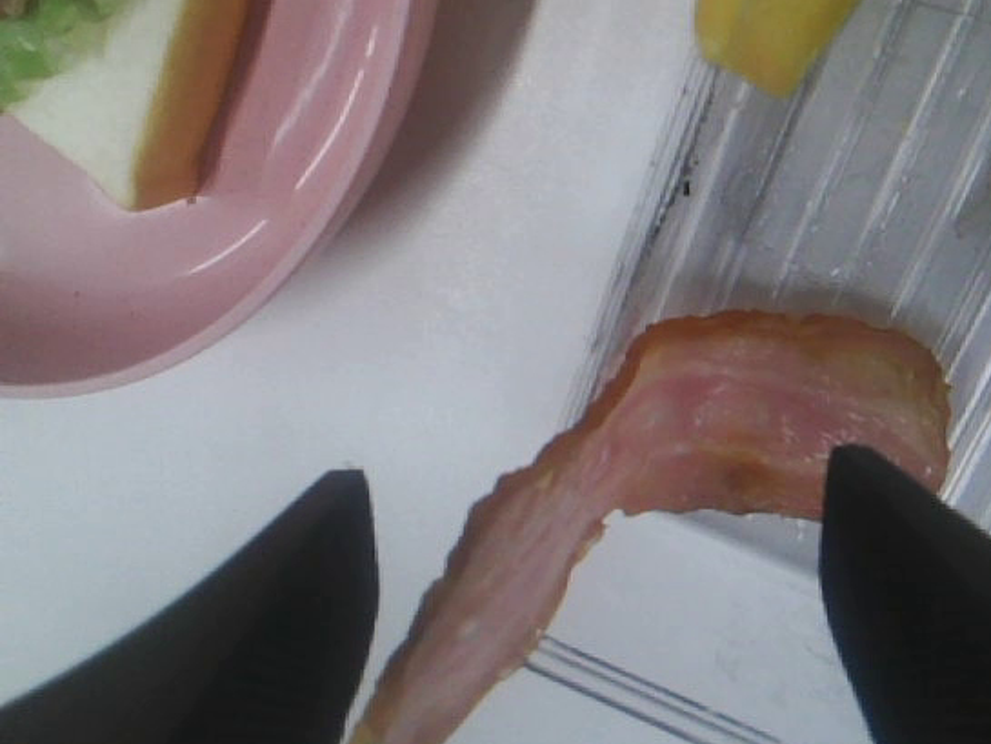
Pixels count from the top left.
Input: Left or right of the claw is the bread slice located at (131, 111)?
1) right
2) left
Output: 2)
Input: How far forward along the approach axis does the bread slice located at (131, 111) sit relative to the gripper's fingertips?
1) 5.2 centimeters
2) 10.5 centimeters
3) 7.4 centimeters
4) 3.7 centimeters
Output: 3)
